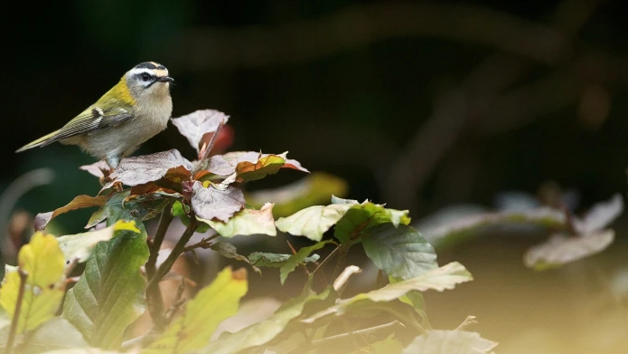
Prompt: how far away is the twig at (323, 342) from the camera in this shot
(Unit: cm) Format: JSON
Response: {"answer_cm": 59.6}

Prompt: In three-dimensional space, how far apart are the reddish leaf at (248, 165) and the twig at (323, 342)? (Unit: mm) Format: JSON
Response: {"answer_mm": 100}

